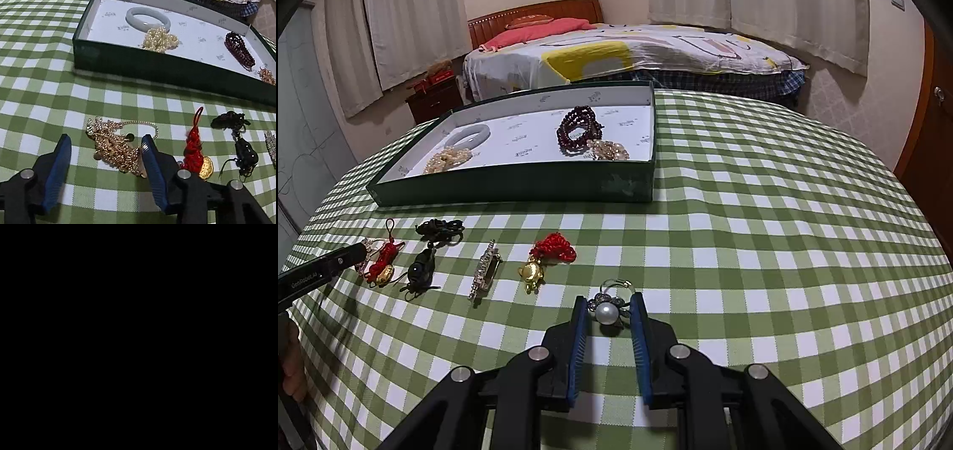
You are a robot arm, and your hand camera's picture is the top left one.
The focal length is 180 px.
**Which is nearer to the camera, would you say: the green tray at [137, 64] or the point at [206, 193]?
(A) the green tray at [137, 64]
(B) the point at [206, 193]**
B

**The point at [46, 186] closer than the point at [159, 66]?
(A) Yes
(B) No**
A

**What distance separates the point at [46, 173] from the camera?
(A) 0.074 m
(B) 0.051 m**
A

**If I'm looking through this camera, how far away is the point at [199, 98]?
(A) 0.185 m
(B) 0.330 m**
A

**How far away does the point at [24, 120] sit from the point where this was shot?
(A) 0.236 m
(B) 0.033 m
(C) 0.063 m
(D) 0.122 m**
D

